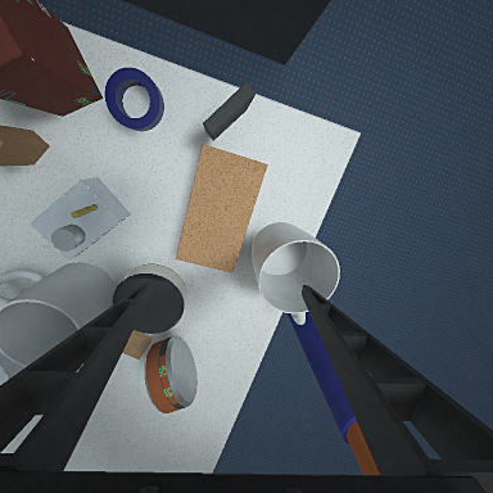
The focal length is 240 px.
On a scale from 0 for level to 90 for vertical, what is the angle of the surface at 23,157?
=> 90 degrees
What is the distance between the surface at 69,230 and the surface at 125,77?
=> 0.15 m
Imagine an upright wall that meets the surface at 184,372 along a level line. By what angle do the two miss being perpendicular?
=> 90 degrees
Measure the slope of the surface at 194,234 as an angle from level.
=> 0 degrees
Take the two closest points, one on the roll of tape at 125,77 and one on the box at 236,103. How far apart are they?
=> 0.05 m
